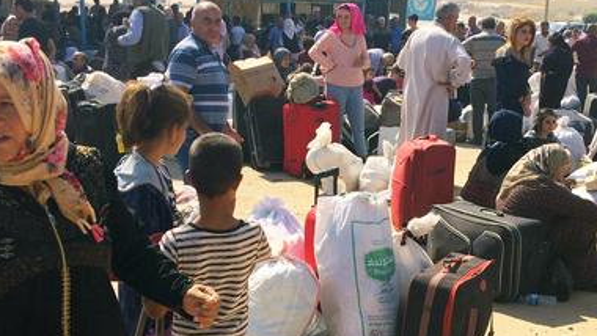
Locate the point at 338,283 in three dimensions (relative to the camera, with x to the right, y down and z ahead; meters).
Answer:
(0.21, 0.60, 4.12)

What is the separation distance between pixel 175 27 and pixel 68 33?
12.0 feet

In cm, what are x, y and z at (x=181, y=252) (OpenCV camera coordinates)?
(-39, 28, 267)

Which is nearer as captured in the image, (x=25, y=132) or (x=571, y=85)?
(x=25, y=132)

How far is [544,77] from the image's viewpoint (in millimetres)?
9086

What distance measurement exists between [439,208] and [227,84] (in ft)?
5.51

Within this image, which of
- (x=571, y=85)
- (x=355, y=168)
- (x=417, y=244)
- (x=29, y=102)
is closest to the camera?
(x=29, y=102)

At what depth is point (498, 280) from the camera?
482 cm

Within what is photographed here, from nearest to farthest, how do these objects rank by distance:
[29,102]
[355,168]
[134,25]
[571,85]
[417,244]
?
[29,102] < [417,244] < [355,168] < [134,25] < [571,85]

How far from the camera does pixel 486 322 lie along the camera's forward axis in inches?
167

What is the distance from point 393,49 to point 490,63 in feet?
35.4

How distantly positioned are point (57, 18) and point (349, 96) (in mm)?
10396

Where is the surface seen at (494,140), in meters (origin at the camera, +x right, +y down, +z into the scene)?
(1.50, -0.21, 6.02)

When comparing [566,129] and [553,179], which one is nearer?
[553,179]

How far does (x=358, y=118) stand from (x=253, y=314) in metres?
4.50

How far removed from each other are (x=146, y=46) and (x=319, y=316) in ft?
17.1

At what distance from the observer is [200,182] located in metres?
2.68

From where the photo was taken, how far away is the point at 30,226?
1.83 m

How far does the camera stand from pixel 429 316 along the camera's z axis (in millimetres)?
3991

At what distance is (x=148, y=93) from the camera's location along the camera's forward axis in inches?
112

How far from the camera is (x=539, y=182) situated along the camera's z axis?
5.03 meters

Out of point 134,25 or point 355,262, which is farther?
point 134,25

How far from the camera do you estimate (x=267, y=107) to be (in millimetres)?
8510
